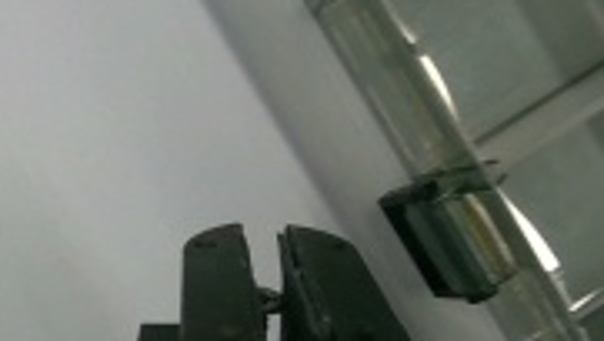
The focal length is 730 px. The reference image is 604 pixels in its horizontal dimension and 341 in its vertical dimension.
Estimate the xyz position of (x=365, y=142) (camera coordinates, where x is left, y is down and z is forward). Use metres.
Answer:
(-0.014, -0.006, 0.176)

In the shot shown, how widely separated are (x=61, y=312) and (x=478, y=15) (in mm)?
120

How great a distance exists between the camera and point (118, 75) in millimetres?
166

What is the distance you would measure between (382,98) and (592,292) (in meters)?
0.070

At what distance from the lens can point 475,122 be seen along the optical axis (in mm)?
180

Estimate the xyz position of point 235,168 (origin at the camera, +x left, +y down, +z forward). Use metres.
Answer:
(0.016, 0.000, 0.169)

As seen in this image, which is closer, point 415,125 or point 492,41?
point 415,125

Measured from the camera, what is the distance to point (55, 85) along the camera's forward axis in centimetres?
16.3

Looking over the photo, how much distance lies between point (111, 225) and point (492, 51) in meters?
0.099

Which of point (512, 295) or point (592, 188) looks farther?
point (592, 188)

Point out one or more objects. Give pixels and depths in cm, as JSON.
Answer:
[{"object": "black latch", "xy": [442, 235], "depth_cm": 14.8}]

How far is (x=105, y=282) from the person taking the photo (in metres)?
0.162

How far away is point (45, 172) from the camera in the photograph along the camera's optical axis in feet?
0.528

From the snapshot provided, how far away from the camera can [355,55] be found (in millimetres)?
164

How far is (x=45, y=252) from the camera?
16.0 cm

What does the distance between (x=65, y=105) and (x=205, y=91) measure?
0.032 m

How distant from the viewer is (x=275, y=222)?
0.559 feet
